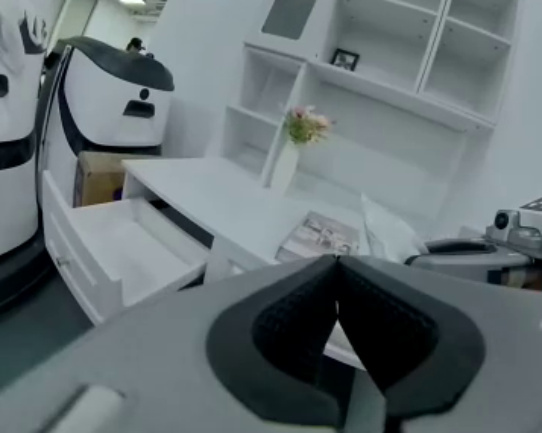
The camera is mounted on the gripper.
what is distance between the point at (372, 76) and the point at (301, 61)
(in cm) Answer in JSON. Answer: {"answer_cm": 35.6}
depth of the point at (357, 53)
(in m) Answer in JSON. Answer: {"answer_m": 0.799}
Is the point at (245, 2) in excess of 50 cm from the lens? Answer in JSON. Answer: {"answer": true}
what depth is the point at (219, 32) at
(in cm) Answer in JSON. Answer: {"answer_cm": 111.0}
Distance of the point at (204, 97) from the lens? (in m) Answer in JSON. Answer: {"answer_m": 1.255}
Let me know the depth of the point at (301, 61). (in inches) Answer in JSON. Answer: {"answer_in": 28.0}
